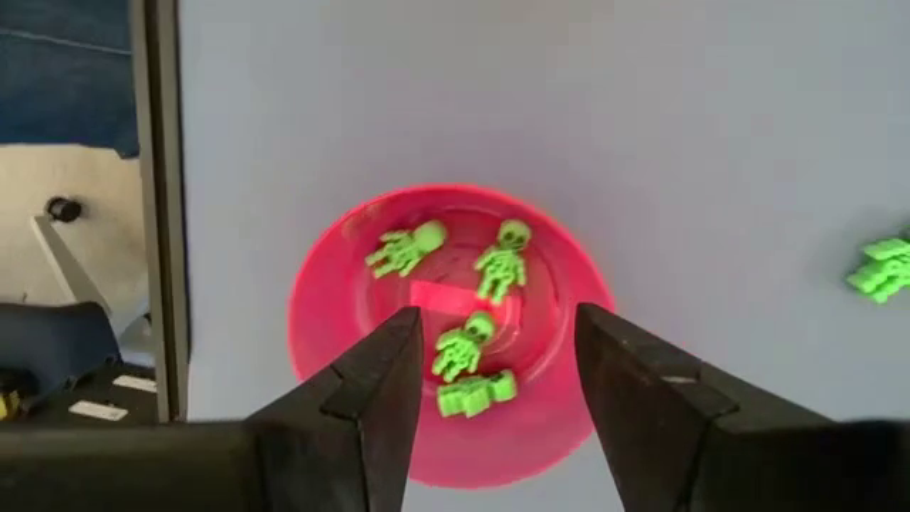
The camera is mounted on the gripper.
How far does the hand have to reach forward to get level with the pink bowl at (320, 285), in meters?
0.066 m
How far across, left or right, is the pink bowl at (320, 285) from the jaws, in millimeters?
61 mm left
